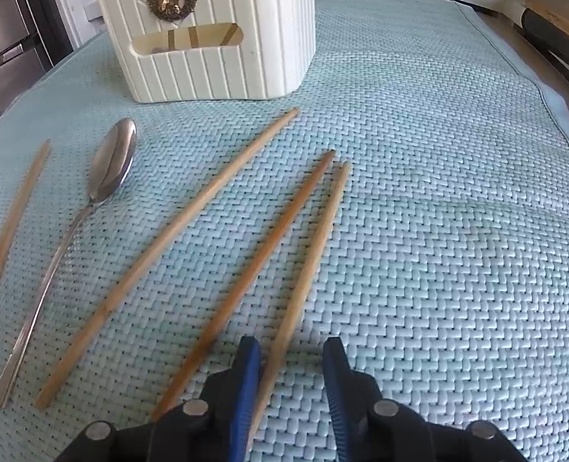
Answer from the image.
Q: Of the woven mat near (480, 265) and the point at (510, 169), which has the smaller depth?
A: woven mat near (480, 265)
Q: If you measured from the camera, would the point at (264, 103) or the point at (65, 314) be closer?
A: point at (65, 314)
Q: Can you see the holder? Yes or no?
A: Yes.
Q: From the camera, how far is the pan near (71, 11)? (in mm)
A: Pan not visible.
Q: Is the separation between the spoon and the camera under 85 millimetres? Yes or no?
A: No.
